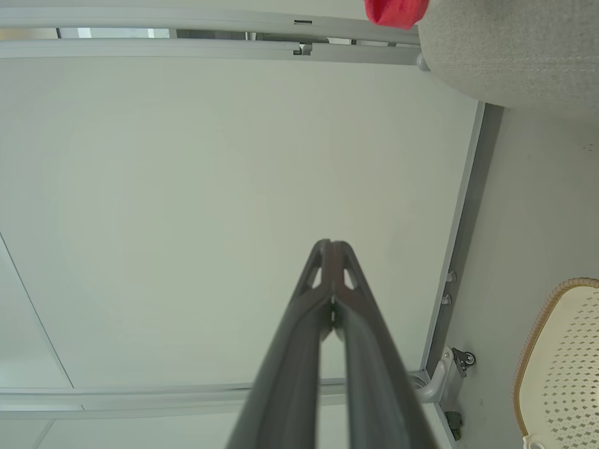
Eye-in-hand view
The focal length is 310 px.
Guess how far the point at 211,56 is from the lens. -> 63.6 centimeters
whats closer to the camera the point at 511,201 or the point at 541,297 -> The point at 541,297
How far away does the point at 105,29 sit from the point where this was shot? -> 60.9 centimeters
I'm trying to figure out if the point at 333,195 or the point at 589,376 is closer to the camera. Which? -> The point at 589,376
Any idea how far the point at 541,297 is from the point at 211,56? -> 83.2 centimeters
Please tell me the depth of the point at 146,271 as seen from the camera. -> 84.5 centimeters
dist the point at 146,271 to the point at 333,195? -> 53.7 centimeters
